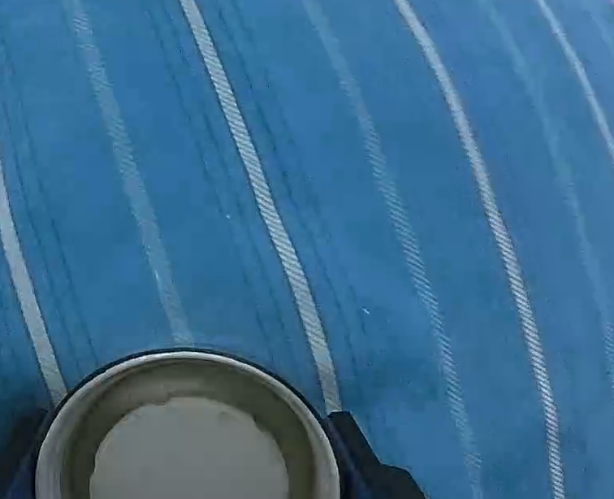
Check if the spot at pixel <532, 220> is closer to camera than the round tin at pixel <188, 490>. No.
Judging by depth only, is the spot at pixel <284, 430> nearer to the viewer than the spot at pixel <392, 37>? Yes.
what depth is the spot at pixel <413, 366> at Roughly 12.9 cm.
